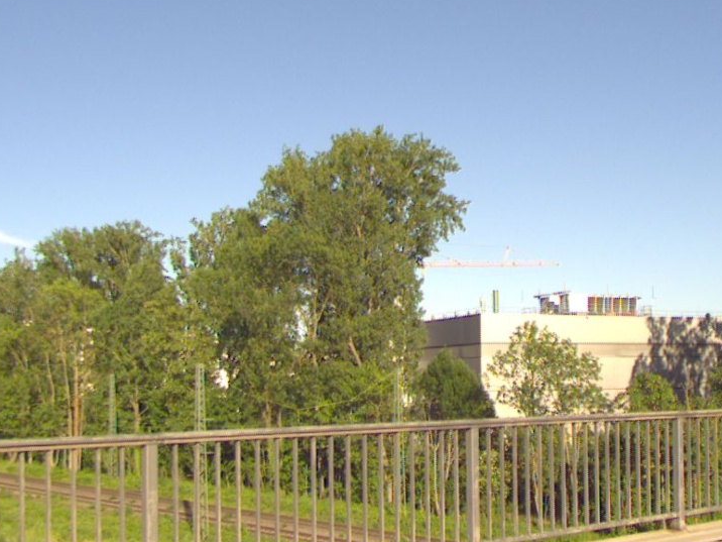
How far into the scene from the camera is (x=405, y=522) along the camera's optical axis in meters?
69.9

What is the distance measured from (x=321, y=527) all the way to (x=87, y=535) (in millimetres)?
15841

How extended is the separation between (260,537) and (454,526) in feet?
44.8

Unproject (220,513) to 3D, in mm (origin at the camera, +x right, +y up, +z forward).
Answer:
(-11111, -18441, 78179)

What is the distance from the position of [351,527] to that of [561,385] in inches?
683

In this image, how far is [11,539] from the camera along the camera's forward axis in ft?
204

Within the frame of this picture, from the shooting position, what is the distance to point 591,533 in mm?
62874

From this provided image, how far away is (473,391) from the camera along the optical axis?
7882 cm

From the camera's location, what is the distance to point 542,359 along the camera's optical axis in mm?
69279

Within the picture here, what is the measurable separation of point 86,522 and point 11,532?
626 centimetres

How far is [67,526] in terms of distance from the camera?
6524cm

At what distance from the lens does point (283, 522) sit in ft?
237

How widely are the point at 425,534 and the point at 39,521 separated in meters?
25.6

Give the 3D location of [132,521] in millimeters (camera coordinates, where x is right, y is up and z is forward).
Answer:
(-15858, -16699, 68795)

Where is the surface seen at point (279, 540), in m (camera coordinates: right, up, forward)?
(-5.08, -16.12, 61.41)

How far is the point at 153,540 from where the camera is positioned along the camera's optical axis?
61.8 m

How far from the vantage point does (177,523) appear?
69.2 metres
